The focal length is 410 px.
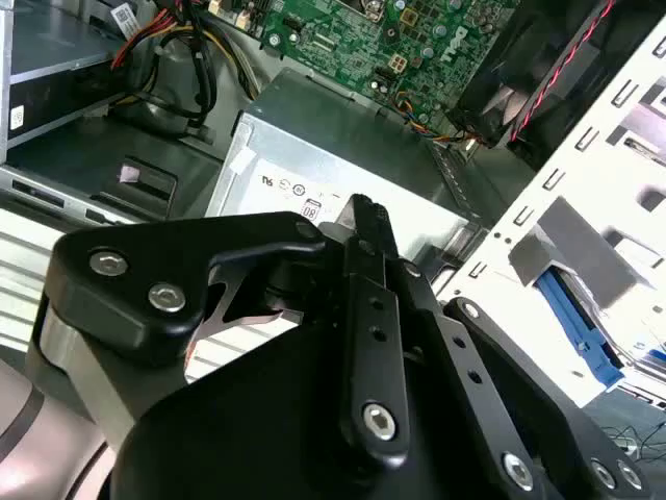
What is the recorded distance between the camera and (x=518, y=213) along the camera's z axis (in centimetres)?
20.4

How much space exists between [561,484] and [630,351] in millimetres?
286

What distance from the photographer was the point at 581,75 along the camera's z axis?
0.603 feet

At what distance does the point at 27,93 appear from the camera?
216 mm

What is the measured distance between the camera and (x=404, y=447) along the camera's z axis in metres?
0.062

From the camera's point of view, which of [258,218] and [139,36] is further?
[139,36]

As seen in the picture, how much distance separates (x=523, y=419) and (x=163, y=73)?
13.68 inches

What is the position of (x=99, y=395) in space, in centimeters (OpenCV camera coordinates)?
(-4.1, 2.6, 7.1)

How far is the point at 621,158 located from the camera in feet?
1.169

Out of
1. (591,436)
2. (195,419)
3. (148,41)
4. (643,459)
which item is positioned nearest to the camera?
(195,419)

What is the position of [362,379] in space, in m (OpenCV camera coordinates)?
(0.005, 0.022, 0.070)

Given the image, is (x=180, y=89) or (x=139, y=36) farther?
(x=180, y=89)

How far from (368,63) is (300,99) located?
3.12 inches

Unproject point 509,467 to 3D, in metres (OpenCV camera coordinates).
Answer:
(0.028, 0.035, 0.065)

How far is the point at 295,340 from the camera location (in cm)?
8.4

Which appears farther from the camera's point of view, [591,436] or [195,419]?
[591,436]

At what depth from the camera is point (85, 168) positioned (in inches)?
10.33

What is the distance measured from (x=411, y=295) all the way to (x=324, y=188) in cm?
11.8

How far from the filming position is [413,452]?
0.070 m

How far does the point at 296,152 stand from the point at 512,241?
0.121 metres

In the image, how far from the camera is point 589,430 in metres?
0.086

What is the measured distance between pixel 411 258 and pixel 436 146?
14.3cm

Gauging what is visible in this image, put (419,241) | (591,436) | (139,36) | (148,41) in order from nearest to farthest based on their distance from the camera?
(591,436)
(419,241)
(139,36)
(148,41)
